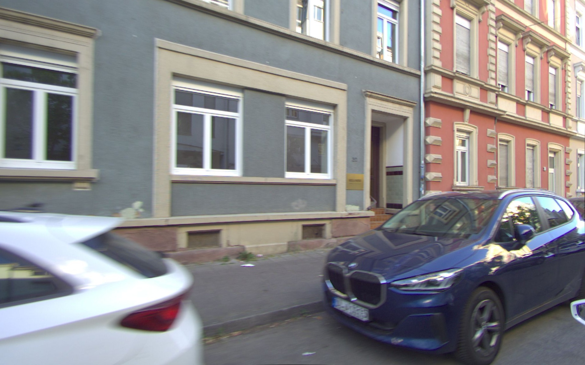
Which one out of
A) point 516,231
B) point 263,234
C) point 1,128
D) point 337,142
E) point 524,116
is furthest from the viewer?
point 524,116

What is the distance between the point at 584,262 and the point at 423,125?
5922mm

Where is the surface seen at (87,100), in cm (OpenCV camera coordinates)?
(-339, -133, 491)

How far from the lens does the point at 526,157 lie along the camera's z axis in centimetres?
1324

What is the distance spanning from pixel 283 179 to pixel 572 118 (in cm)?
1720

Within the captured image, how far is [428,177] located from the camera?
30.0 ft

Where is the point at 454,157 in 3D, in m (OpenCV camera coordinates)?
(5.46, -0.89, 10.25)

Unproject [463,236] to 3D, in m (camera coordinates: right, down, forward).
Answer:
(1.68, 0.50, 2.99)

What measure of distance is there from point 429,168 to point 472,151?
2.44 metres

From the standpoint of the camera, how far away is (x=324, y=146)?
7936 mm

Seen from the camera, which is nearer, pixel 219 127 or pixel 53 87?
pixel 53 87

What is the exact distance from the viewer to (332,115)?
7654 mm

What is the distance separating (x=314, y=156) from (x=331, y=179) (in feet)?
8.78

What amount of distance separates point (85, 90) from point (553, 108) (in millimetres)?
18756

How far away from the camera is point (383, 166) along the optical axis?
9499 mm

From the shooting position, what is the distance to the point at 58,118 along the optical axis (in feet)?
33.6

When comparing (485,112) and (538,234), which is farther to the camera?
(485,112)

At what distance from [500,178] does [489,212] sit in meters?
10.7

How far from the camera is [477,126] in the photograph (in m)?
10.6

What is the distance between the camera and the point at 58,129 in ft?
33.6

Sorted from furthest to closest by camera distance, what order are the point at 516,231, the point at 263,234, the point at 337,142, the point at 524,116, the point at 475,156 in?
the point at 524,116 > the point at 475,156 > the point at 337,142 > the point at 263,234 > the point at 516,231

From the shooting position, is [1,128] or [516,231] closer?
[516,231]

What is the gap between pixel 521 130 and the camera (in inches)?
501
